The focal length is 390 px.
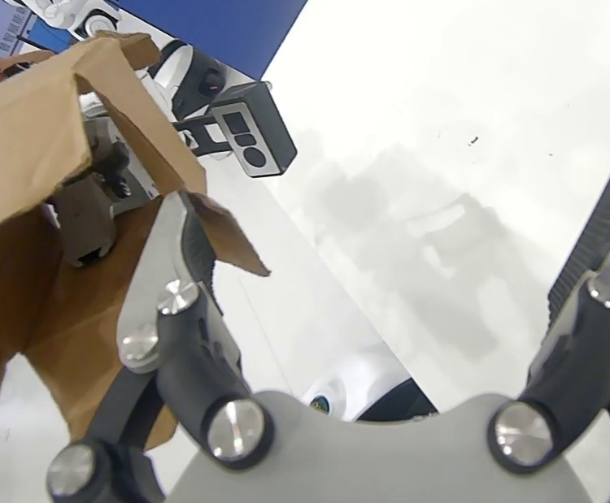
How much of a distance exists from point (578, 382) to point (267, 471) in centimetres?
4.9

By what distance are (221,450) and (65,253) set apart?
16.5cm

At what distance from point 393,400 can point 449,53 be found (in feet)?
1.981

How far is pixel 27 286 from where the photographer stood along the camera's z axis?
0.604ft

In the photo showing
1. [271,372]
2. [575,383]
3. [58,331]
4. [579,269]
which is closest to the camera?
[575,383]

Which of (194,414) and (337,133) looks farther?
(337,133)

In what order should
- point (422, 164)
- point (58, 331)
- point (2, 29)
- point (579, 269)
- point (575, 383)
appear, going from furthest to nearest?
point (2, 29)
point (422, 164)
point (58, 331)
point (579, 269)
point (575, 383)

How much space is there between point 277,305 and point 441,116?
1.283 m

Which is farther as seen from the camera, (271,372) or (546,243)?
(271,372)

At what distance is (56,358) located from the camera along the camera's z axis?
17.2cm

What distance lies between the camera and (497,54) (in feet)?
1.131

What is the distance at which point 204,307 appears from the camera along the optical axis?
0.314ft

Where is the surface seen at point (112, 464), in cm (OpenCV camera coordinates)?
(-3.3, 3.7, 8.0)

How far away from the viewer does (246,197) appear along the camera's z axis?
1963 mm

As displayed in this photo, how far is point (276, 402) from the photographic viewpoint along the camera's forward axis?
0.231 ft

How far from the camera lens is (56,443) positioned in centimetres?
299.9

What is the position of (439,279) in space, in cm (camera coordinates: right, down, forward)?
(12.7, 2.7, 35.7)

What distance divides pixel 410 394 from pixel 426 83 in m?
0.558

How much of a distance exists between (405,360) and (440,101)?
266 mm

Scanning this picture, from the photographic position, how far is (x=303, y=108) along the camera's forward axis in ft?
1.885

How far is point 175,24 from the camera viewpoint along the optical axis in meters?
1.258

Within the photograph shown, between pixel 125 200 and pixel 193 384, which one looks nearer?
pixel 193 384

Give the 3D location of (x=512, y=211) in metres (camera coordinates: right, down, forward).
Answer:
(0.181, -0.031, 0.313)
